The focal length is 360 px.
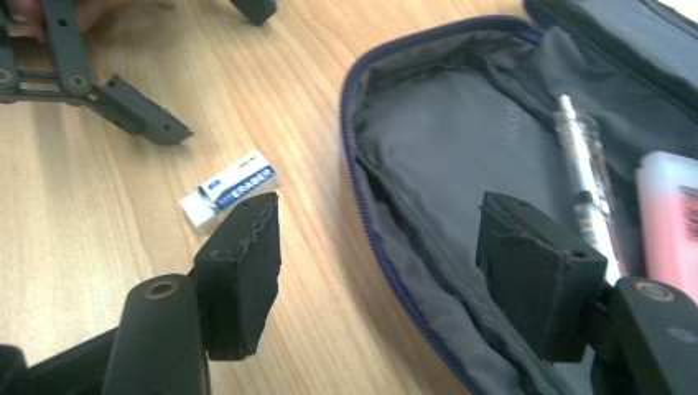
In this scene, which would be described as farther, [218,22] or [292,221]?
[218,22]

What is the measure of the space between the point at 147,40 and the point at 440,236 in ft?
0.692

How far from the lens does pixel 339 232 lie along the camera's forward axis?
0.165m

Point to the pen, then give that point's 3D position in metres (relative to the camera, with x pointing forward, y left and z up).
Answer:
(586, 180), at (0.153, -0.102, 0.007)

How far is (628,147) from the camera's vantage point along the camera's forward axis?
0.166 m

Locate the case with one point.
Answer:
(428,130)

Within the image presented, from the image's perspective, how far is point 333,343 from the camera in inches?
5.70

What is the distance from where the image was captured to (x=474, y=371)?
11.6 cm

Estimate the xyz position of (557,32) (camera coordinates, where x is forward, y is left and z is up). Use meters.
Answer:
(0.177, -0.104, 0.082)

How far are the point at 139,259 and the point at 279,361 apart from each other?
7.9 centimetres

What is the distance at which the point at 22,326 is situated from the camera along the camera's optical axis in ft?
0.487

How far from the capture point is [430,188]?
162 millimetres

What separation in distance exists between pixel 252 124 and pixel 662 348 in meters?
0.181

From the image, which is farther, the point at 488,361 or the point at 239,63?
the point at 239,63

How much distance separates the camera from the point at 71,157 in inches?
7.23

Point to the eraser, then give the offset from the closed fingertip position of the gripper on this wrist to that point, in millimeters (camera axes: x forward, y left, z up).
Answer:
[229, 191], offset (49, 63, 9)

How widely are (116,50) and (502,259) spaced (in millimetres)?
245

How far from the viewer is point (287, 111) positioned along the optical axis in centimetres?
19.5

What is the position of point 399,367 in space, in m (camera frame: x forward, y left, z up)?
(0.141, -0.020, -0.067)

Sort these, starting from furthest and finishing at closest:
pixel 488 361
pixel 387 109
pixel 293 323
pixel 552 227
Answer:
pixel 387 109, pixel 293 323, pixel 488 361, pixel 552 227
